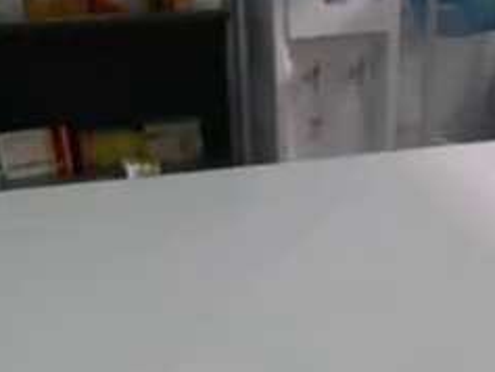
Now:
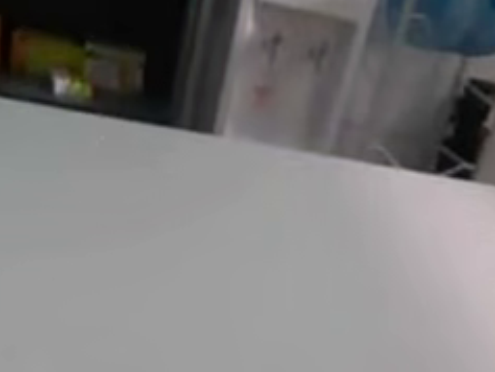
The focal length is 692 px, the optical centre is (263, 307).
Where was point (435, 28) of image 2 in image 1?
[464, 12]
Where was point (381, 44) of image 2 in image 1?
[415, 45]
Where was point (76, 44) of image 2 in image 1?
[136, 131]
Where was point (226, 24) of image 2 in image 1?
[265, 70]
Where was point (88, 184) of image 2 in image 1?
[190, 232]
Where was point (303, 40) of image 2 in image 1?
[341, 63]
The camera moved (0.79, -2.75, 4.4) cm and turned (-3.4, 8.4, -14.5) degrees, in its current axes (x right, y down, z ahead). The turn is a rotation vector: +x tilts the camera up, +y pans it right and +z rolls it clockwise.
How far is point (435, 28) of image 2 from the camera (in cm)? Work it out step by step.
Match in image 1: (464, 12)
Lens distortion: small
With the camera's turn undone = (464, 12) rotated by (3.4, -8.4, 14.5) degrees = (433, 22)
Disparity in y = 22 - 28 = -6 px, too small to triangulate
Depth ~ 156.0 cm
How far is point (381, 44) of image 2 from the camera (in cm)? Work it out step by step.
Match in image 1: (415, 45)
Lens distortion: small
With the camera's turn undone = (415, 45) rotated by (3.4, -8.4, 14.5) degrees = (380, 39)
Disparity in y = 39 - 44 = -5 px, too small to triangulate
Depth ~ 186.7 cm
